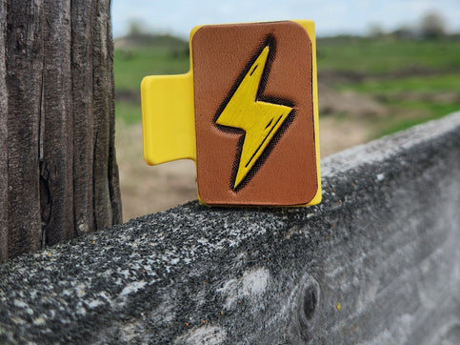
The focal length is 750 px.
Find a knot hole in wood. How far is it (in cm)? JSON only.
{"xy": [309, 307], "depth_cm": 19.0}
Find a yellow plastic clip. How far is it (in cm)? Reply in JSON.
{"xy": [242, 113], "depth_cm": 18.8}
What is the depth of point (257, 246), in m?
0.18
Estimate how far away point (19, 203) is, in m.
0.17
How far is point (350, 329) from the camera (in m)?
0.21
